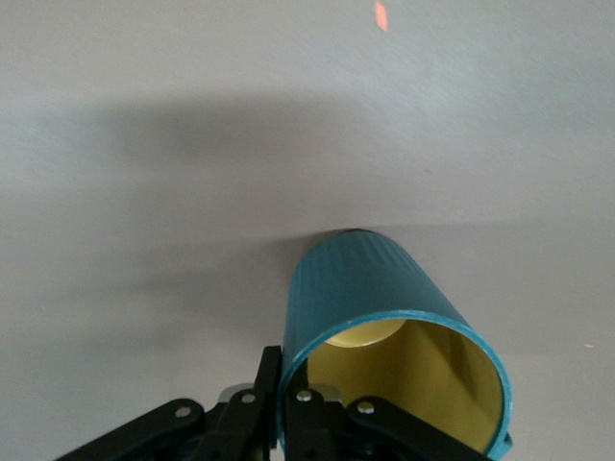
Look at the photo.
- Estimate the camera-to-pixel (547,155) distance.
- 0.200 m.
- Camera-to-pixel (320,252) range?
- 0.200 m.
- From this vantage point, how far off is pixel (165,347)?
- 0.237 m.
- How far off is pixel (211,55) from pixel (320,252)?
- 0.115 m.
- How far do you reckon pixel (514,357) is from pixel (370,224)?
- 0.134 m.
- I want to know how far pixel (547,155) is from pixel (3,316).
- 0.335 m.
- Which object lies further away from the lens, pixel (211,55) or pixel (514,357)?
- Pixel (514,357).
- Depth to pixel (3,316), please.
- 0.230 m.
